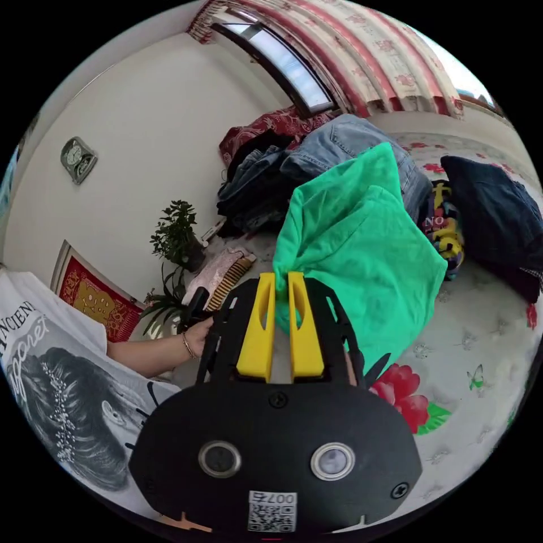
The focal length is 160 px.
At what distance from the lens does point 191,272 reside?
1.058 m

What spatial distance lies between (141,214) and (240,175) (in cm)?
103.7

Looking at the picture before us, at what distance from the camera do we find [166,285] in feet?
3.975

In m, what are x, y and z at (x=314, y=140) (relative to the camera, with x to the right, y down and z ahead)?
(0.102, -0.309, 0.277)

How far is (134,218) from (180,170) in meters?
0.554

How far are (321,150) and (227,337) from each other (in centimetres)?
39.2

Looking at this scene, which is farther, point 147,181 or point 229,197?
point 147,181

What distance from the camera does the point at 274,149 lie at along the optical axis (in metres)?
0.489

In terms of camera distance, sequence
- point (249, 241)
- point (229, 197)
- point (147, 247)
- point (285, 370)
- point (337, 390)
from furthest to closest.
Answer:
point (147, 247) > point (249, 241) > point (229, 197) > point (285, 370) > point (337, 390)

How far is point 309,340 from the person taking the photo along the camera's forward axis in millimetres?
69

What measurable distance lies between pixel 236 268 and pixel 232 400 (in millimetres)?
669

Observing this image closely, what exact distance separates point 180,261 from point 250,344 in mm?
1032

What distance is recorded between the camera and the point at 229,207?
0.706 m

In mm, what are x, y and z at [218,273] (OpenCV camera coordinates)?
(-234, -12, 696)

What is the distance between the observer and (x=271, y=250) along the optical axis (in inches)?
27.75

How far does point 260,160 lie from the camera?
0.489 m

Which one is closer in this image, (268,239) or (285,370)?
(285,370)

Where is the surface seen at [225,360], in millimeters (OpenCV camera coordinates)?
(-19, 37, 62)

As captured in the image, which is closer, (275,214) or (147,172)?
(275,214)

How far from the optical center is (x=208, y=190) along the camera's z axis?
4.119ft

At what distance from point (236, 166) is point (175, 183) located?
88.5 centimetres

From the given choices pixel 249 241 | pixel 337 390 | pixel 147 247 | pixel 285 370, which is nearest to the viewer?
pixel 337 390

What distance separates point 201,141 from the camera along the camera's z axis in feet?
3.370
